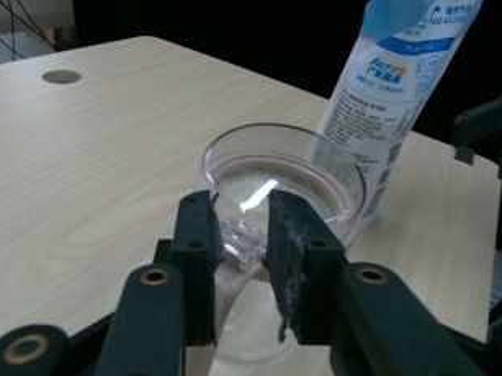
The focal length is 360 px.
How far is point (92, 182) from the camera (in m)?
0.305
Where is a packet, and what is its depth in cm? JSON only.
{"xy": [412, 30], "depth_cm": 19.6}
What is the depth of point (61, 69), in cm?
49.4
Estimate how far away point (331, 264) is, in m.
0.075
